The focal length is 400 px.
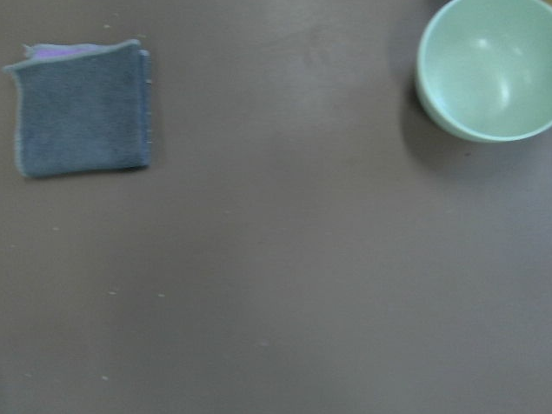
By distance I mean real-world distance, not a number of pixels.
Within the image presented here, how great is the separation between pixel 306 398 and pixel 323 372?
28 mm

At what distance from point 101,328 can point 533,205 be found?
42.2 centimetres

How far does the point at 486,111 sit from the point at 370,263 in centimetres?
17.9

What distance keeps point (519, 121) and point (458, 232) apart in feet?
0.360

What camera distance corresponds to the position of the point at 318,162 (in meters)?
0.387

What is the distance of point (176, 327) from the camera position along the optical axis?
1.229 feet

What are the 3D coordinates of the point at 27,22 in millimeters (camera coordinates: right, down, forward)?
(-254, -189, 409)

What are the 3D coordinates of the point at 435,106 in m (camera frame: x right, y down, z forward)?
(0.136, -0.085, 0.340)

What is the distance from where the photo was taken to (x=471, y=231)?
0.377 meters

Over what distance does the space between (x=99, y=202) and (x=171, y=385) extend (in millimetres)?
185

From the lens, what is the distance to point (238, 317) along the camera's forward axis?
0.374 metres

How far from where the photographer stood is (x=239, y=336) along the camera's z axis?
372mm

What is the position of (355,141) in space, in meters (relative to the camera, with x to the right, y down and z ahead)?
(0.077, -0.064, 0.389)

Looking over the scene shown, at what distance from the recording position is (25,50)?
0.404 meters

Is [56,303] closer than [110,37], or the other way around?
[56,303]

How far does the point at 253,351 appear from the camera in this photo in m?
0.370

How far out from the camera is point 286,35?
0.402m

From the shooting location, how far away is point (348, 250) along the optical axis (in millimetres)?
377

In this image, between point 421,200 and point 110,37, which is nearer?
point 421,200

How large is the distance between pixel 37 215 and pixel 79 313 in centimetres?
10.3

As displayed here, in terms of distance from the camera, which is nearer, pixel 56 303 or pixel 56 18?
pixel 56 303
